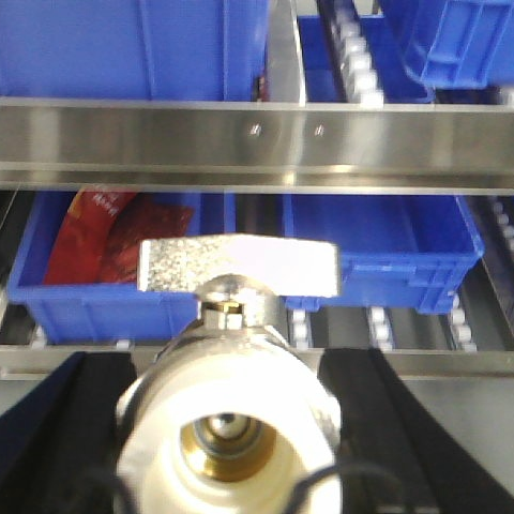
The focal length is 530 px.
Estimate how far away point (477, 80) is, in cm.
53.4
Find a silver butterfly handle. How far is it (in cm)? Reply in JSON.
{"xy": [240, 267], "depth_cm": 15.3}
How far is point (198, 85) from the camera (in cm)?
48.6
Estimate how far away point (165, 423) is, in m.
0.095
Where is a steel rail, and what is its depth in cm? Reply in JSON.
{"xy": [230, 140], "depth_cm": 50.0}
